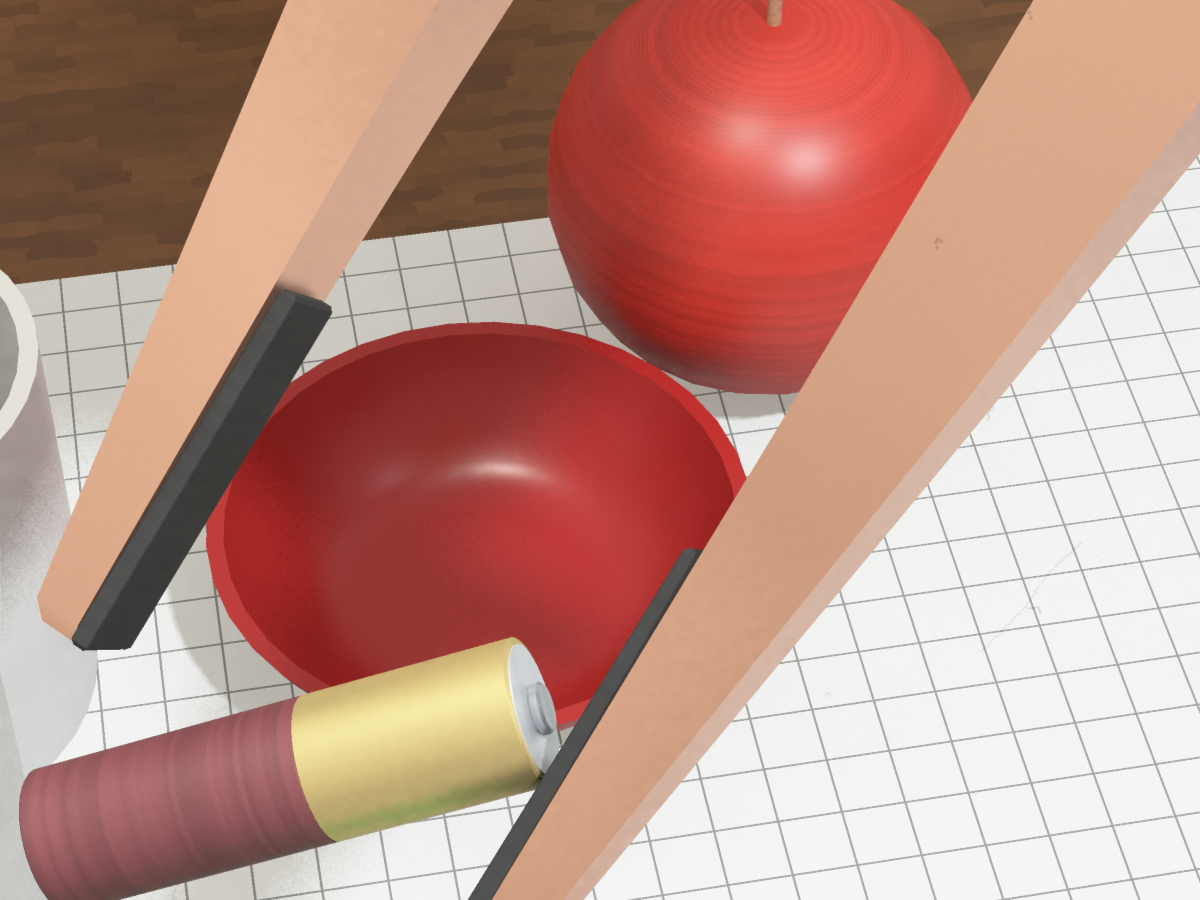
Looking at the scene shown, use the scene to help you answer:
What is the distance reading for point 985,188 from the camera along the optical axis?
0.878 feet

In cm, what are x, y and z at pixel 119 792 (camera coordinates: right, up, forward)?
(-4.5, -3.2, 28.7)

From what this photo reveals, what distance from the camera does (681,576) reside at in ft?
0.907

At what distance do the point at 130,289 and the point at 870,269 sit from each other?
153 mm

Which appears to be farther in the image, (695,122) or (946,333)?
(695,122)

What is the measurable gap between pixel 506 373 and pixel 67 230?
1.285 meters

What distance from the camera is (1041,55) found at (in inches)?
10.48

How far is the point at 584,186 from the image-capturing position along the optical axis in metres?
0.542

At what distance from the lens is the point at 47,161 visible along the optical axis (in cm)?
184.3

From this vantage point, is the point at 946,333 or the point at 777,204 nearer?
the point at 946,333

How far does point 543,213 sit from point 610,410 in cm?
126.8

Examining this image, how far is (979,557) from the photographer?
552mm

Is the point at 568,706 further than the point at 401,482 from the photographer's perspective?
No

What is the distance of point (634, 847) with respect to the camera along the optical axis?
0.509 metres

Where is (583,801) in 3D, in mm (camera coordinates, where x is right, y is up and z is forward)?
(-1, -32, 277)

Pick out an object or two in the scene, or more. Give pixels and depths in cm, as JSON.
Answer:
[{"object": "bowl", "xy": [467, 505], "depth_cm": 55.4}]

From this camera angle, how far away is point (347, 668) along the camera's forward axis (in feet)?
1.725

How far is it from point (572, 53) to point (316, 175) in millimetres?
1643
